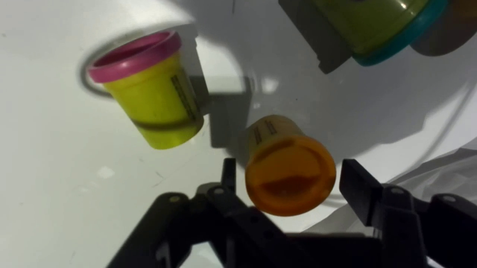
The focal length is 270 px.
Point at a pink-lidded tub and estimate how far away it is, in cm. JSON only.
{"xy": [154, 100], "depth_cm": 14.0}
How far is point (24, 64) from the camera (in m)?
0.17
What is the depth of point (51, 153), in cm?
19.4
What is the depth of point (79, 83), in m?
0.17
